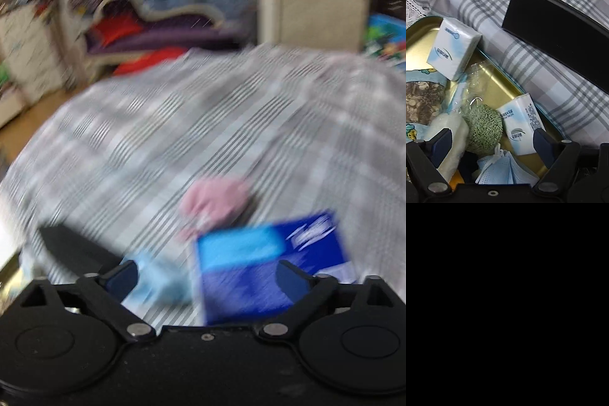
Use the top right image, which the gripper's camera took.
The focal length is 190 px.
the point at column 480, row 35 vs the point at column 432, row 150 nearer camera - The point at column 432, row 150.
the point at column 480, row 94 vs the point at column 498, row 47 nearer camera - The point at column 498, row 47.
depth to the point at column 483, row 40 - 235 millimeters.
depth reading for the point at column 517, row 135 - 232 millimeters.
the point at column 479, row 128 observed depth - 215 millimeters.
